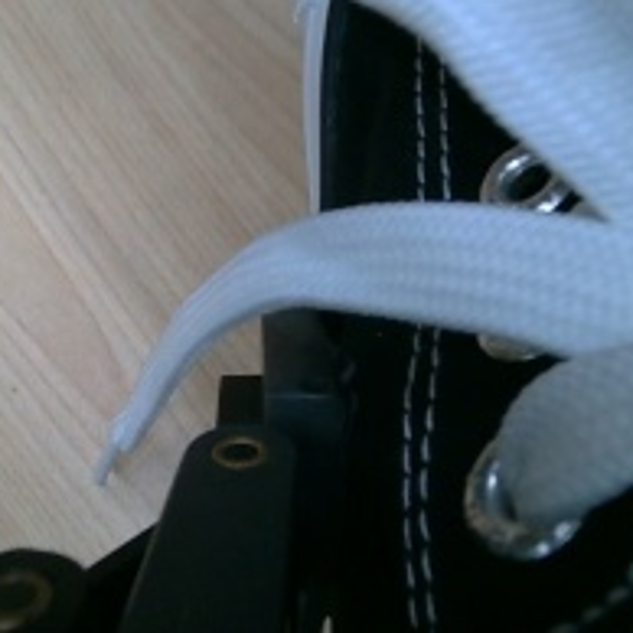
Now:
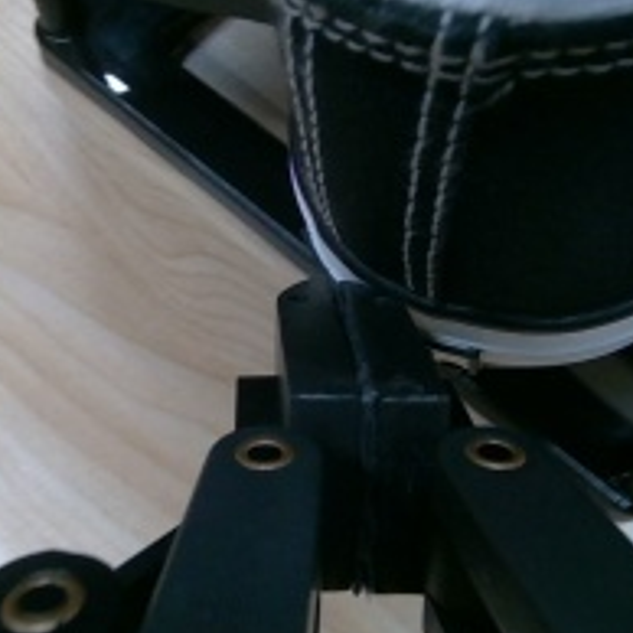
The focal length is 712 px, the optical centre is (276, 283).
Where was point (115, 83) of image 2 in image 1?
out of view
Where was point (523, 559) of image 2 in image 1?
on the gripper
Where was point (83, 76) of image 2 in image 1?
out of view
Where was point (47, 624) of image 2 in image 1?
on the gripper
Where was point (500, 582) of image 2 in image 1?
on the gripper
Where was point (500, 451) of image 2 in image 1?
on the gripper
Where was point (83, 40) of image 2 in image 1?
out of view
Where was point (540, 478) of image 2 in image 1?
on the gripper
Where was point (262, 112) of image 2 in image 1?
out of view
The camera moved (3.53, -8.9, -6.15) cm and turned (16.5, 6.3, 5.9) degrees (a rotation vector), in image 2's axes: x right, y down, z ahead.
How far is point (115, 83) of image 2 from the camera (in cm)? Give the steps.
Same point in image 1: out of view, so can't triangulate
Estimated depth ≈ 25.9 cm
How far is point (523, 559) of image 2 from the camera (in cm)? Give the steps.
Same point in image 1: it moves with the camera, so can't triangulate
Estimated depth ≈ 5.8 cm
